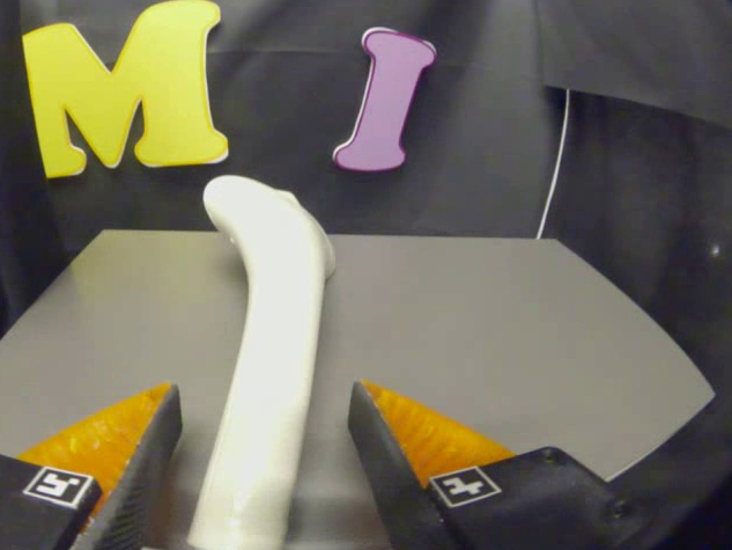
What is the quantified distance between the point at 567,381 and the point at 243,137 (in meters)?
0.58

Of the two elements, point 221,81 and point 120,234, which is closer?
point 120,234

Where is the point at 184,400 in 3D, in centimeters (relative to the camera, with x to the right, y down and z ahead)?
(-8.3, 7.2, 15.6)

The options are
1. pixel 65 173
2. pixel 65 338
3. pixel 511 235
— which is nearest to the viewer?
pixel 65 338

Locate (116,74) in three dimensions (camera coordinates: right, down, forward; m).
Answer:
(-0.364, -0.355, 0.394)

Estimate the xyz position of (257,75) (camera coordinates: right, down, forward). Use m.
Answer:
(-0.154, -0.360, 0.490)

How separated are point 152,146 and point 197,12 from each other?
0.27m

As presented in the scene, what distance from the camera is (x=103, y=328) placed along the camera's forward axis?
0.18m

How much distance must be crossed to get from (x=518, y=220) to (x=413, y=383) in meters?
0.66

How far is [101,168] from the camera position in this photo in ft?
1.54

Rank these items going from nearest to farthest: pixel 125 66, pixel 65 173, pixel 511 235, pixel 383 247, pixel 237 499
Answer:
pixel 237 499, pixel 383 247, pixel 125 66, pixel 65 173, pixel 511 235

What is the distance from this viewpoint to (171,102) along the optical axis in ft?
1.50

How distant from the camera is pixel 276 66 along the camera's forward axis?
491 mm

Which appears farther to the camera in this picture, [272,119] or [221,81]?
[272,119]

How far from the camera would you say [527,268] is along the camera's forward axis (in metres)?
0.34

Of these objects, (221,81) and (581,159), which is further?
(581,159)

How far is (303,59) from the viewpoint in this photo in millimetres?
498

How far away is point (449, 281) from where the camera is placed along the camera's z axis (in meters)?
0.30

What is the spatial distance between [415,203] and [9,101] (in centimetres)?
68.1

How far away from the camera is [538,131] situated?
2.079 ft

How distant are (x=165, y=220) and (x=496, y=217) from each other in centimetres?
64.6

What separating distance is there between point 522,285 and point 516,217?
19.60 inches

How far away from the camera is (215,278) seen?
257mm
